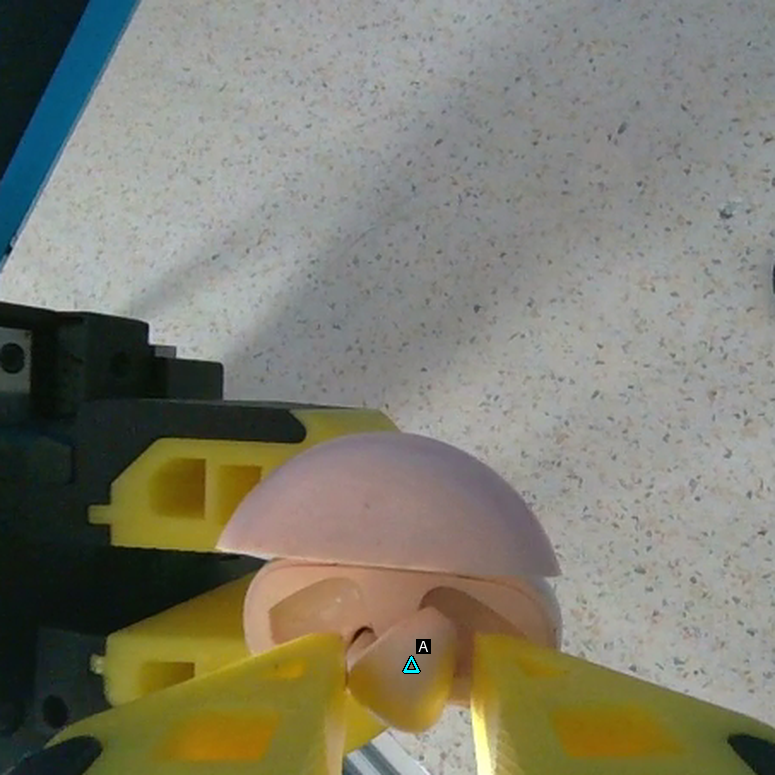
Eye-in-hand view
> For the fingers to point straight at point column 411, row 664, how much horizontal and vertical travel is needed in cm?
right 0.0; up 0.4
